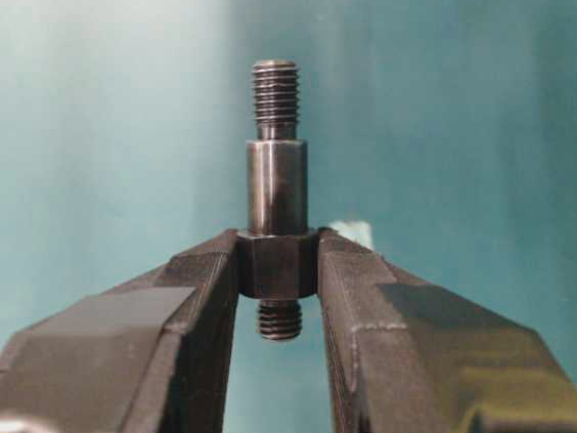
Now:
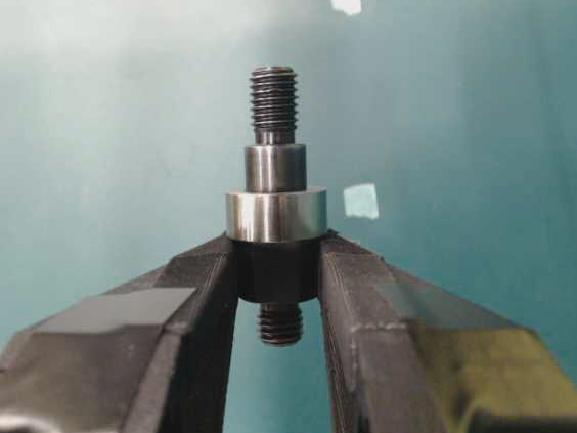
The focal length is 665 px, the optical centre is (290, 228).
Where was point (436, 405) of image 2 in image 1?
on the gripper
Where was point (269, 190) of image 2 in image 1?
moved
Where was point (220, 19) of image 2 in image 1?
out of view
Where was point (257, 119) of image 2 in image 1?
moved
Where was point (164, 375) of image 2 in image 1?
on the gripper
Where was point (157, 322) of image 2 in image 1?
on the gripper
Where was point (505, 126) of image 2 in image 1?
out of view
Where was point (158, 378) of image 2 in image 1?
on the gripper
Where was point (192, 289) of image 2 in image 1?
on the gripper
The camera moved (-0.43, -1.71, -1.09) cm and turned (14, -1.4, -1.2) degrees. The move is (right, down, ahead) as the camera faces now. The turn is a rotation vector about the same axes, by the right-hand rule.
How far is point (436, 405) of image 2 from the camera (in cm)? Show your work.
Match in image 1: it moves with the camera, so can't triangulate
Estimated depth ≈ 7.7 cm
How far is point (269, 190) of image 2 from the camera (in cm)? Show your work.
Match in image 1: it moved, so can't triangulate
Estimated depth ≈ 14.5 cm
